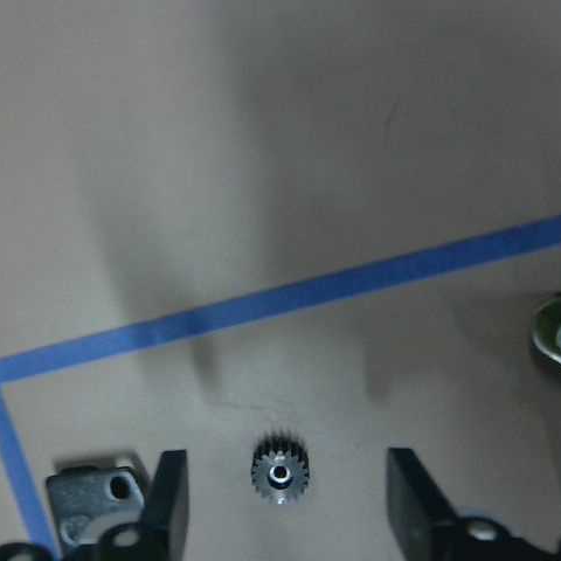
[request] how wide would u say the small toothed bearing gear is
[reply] 2.1 cm
